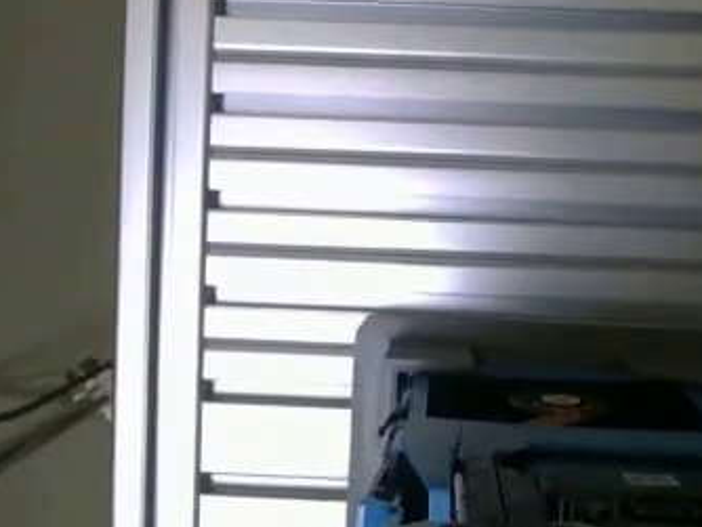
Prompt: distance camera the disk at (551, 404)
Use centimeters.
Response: 27.1

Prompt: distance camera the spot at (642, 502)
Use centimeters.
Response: 18.8

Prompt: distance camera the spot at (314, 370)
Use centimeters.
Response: 34.9

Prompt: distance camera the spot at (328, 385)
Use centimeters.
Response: 34.9

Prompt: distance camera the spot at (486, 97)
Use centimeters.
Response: 33.3

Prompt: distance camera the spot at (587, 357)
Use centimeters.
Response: 33.0

